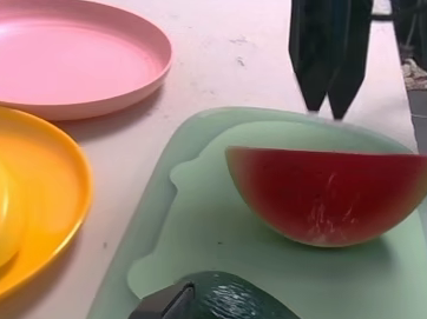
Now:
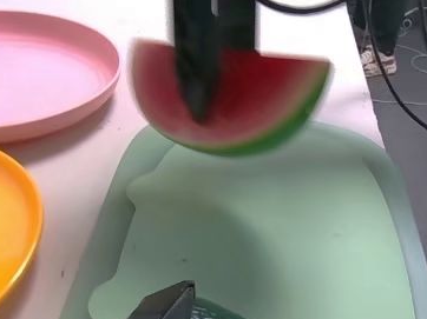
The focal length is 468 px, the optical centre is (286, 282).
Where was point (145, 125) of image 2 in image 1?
[191, 115]
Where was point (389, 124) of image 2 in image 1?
[423, 138]
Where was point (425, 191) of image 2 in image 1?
out of view
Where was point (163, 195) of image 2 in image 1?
[204, 182]
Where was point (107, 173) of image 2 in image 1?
[153, 157]
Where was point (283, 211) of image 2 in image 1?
hidden
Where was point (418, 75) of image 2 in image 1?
out of view
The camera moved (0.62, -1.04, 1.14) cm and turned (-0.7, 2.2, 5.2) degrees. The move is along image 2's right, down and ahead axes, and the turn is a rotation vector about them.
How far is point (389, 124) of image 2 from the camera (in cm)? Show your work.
Match in image 1: (423, 138)
Lens distortion: small
With the camera's turn undone = (423, 138) rotated by (0.7, -2.2, -5.2) degrees = (390, 122)
Shift in y = 122 - 124 = -2 px, too small to triangulate
Depth: about 211.2 cm
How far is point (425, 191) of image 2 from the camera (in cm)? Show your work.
Match in image 1: out of view, so can't triangulate
Depth: about 180.7 cm
